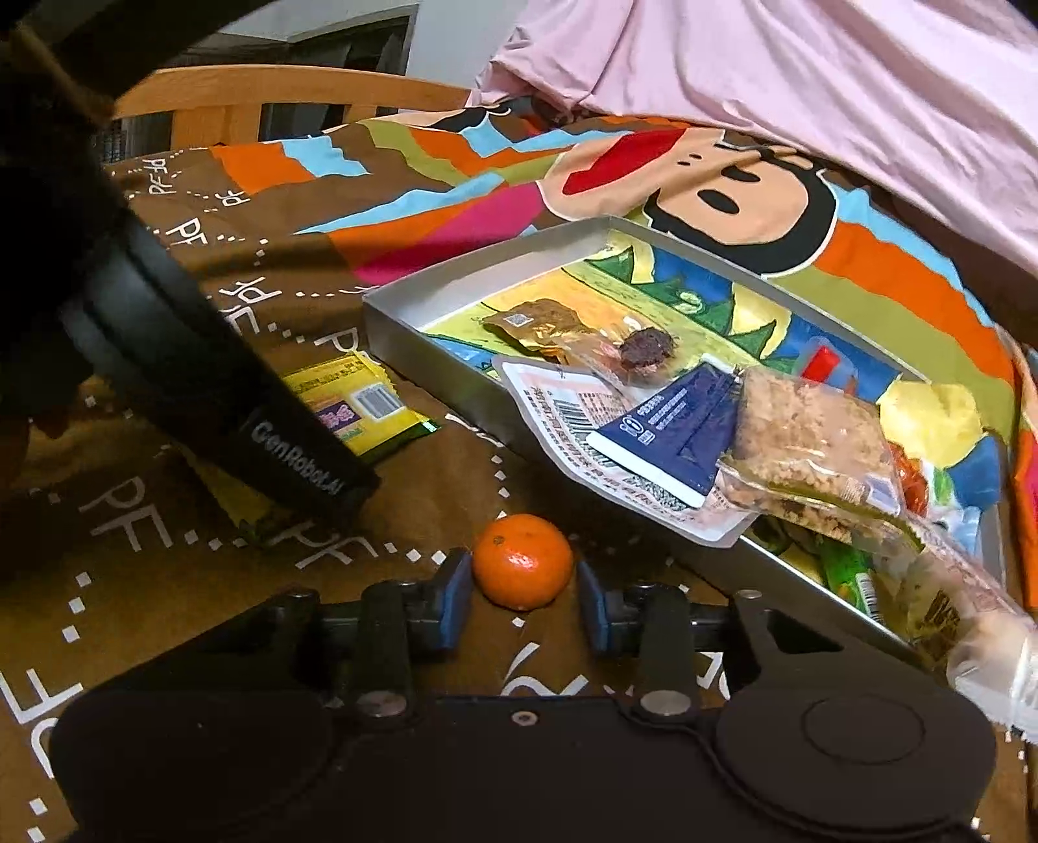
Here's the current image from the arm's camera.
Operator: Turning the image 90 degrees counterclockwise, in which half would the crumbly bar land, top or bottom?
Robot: Top.
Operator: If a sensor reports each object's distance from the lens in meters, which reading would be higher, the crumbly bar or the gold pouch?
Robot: The gold pouch.
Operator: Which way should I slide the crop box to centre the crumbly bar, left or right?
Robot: Right.
